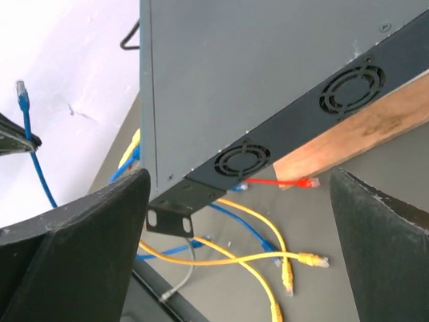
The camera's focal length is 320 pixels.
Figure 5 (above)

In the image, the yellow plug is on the right.
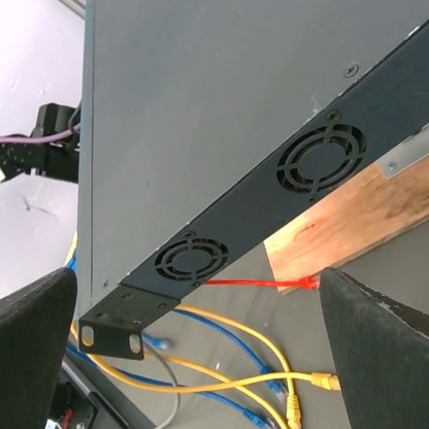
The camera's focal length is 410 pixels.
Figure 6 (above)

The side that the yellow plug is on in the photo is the right.
